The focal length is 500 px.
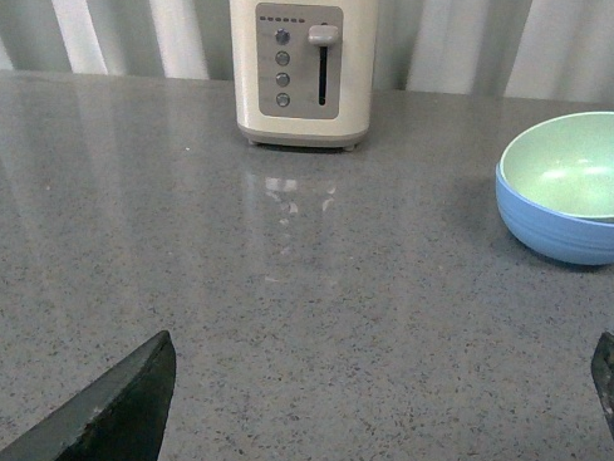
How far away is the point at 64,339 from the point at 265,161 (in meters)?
0.294

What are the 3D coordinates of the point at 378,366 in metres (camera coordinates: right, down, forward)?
(0.043, 0.081, 0.294)

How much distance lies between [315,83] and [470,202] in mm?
197

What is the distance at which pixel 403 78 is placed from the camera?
795mm

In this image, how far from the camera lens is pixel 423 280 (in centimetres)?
36.6

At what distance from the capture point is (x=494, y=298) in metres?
0.349

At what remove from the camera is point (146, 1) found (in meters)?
0.796

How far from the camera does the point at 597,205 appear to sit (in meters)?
0.418

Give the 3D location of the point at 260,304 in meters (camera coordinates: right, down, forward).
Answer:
(-0.031, 0.050, 0.342)

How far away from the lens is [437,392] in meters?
0.276

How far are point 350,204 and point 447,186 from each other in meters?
0.108

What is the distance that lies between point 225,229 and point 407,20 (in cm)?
50.3

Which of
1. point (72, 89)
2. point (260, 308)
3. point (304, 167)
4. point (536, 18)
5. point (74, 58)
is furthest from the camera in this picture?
point (74, 58)

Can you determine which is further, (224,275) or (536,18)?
(536,18)

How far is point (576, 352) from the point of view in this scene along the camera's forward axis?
30.3cm

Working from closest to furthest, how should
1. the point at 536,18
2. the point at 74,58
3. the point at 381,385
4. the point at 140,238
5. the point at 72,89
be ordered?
the point at 381,385 → the point at 140,238 → the point at 536,18 → the point at 72,89 → the point at 74,58

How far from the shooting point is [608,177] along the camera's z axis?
41.9 centimetres

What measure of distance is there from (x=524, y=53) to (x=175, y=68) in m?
0.544

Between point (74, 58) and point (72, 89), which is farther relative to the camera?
point (74, 58)

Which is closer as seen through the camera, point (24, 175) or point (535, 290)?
point (535, 290)

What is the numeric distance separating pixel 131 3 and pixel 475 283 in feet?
2.348

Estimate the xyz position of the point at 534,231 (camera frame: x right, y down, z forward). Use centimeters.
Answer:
(16.9, 0.1, 36.5)

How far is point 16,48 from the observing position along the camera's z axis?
859mm
